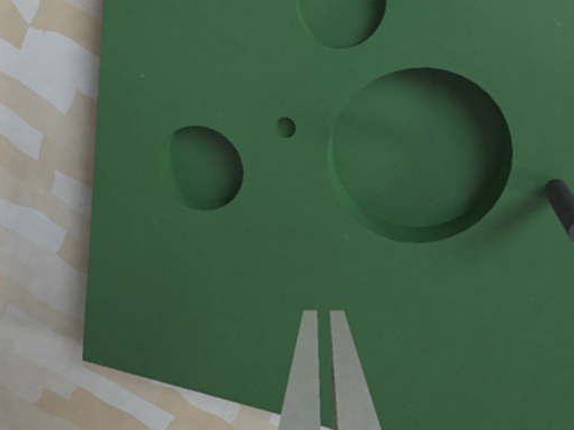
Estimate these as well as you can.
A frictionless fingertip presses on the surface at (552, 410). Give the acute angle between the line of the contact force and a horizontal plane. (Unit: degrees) 90 deg
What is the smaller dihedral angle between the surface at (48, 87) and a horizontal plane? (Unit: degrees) 0 deg
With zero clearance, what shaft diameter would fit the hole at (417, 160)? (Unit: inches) 2in
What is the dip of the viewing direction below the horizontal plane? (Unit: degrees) 65 deg
